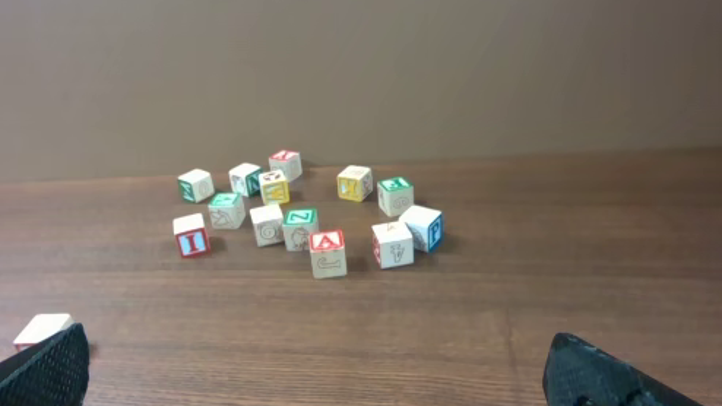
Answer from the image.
[request] Could you work out the distance between the green-faced cube at pixel x=300, y=224 and the plain whitish cube at pixel x=395, y=250? Measure in centimeters. Spell it out.
[reply] Ten centimetres
[request] How wide should I open the fingers to get around the plain whitish cube at pixel x=395, y=250? Measure in centimeters. Spell it out.
[reply] Three centimetres
